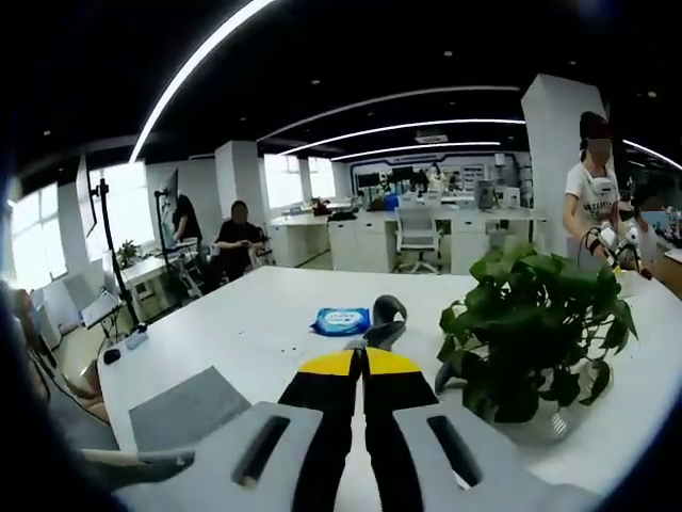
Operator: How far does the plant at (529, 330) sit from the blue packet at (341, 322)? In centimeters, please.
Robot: 52
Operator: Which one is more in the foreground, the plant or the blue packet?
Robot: plant
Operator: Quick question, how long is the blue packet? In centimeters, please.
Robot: 17
